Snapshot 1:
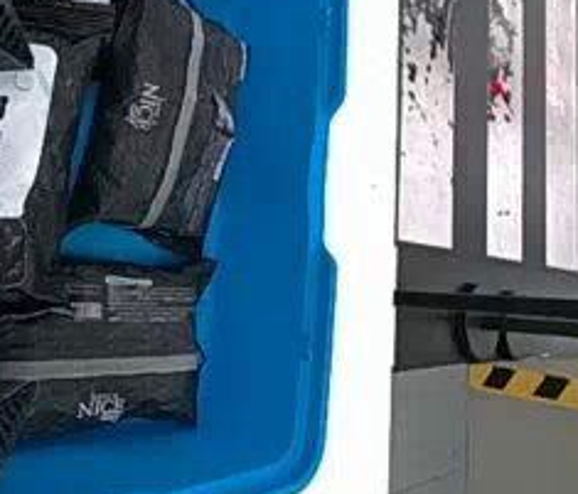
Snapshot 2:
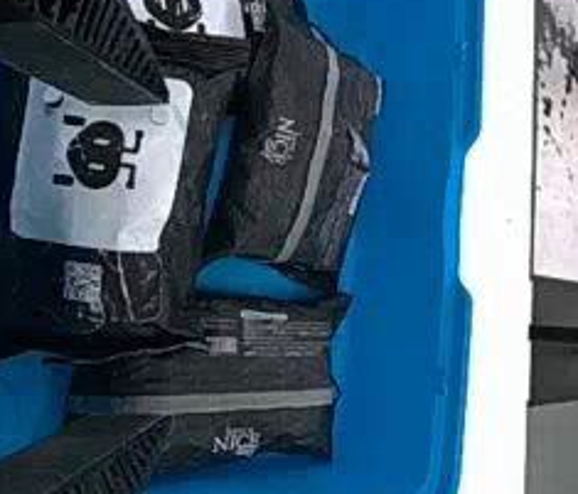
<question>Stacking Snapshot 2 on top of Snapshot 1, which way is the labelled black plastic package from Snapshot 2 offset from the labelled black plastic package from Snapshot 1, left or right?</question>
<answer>right</answer>
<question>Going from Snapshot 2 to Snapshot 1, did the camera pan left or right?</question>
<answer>right</answer>
